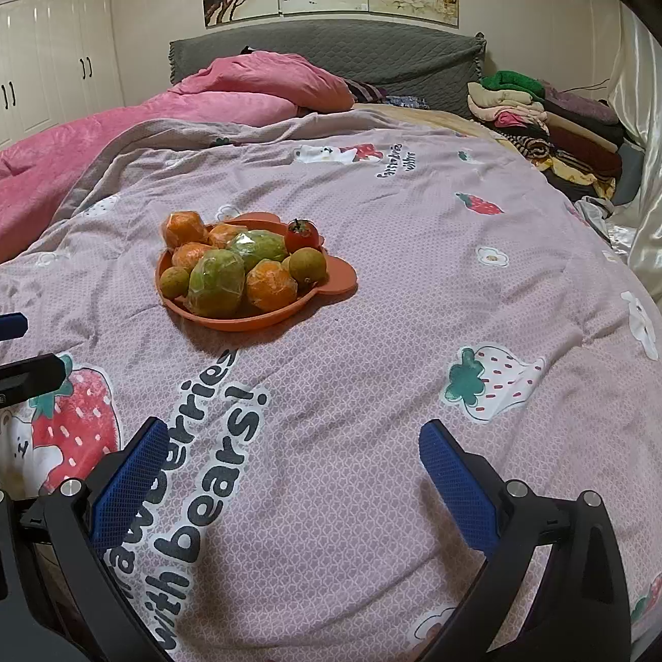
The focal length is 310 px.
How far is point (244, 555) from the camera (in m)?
0.12
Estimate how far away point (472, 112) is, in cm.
125.5
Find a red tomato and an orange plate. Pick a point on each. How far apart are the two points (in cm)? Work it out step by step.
Red tomato: pixel (301, 235), depth ≈ 22.7 cm
Orange plate: pixel (340, 281), depth ≈ 21.4 cm
Gap across the image ≈ 4.6 cm
Depth gap = 22.7 - 21.4 = 1.3 cm
Total distance = √(gap across the image² + depth gap²) = √(4.6² + 1.3²) = 4.8 cm
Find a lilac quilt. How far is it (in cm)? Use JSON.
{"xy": [295, 531], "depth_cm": 12.1}
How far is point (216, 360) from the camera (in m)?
0.19
